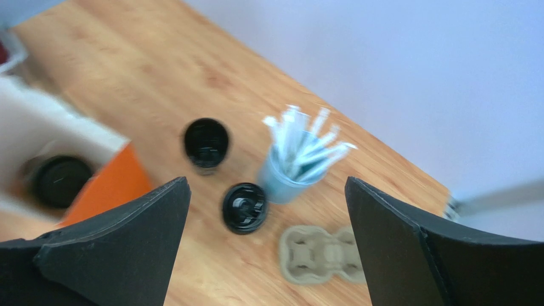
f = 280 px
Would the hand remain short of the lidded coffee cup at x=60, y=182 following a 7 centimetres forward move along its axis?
yep
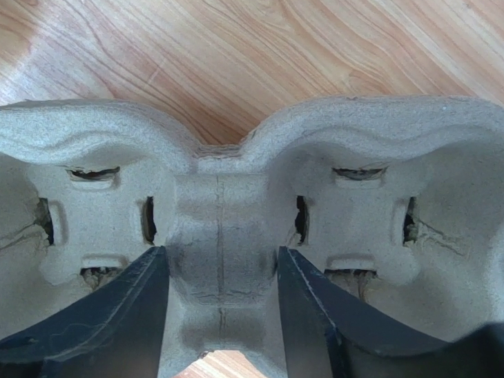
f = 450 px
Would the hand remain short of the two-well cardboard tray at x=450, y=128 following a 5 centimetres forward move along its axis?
nope
